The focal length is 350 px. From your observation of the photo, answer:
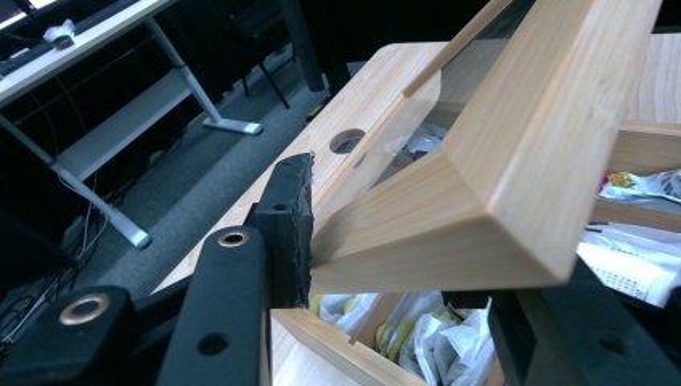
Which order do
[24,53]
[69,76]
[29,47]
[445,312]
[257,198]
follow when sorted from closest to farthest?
[445,312], [257,198], [24,53], [29,47], [69,76]

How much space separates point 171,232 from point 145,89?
0.883m

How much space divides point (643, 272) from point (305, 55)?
139.8cm

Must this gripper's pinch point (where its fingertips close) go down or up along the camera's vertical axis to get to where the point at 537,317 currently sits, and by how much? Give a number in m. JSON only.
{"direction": "down", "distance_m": 0.021}

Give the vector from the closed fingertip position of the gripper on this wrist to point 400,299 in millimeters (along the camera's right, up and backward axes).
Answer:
(29, -66, -110)

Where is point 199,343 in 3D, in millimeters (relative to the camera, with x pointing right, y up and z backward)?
(-21, -23, -53)

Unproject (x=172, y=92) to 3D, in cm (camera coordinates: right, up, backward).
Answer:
(-92.6, 55.6, -191.5)

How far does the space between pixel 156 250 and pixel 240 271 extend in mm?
1629

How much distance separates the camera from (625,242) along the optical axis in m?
0.202

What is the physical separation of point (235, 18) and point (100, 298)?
6.678 ft

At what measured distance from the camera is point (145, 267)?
4.684 ft

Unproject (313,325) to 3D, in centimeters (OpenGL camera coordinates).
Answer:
(-1.6, -7.9, -20.8)

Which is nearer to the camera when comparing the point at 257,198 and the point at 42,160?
the point at 257,198

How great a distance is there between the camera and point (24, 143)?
1.393 metres

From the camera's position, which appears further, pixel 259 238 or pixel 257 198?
pixel 257 198

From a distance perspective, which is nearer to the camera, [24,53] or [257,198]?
[257,198]

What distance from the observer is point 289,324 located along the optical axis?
228 millimetres

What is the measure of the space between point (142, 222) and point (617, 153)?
71.92 inches

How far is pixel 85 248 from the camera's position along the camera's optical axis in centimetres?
163.5

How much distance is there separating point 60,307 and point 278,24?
2005 millimetres

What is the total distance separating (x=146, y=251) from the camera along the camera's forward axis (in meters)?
1.496

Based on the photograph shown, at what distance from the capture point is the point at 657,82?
0.352 m

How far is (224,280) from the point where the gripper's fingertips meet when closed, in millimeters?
58

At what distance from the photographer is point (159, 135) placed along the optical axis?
6.905ft

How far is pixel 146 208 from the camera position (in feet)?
5.687

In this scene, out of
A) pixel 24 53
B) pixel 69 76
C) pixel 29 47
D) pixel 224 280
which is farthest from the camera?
pixel 69 76

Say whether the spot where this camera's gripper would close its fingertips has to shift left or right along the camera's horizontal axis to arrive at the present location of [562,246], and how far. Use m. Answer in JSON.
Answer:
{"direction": "right", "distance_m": 0.024}
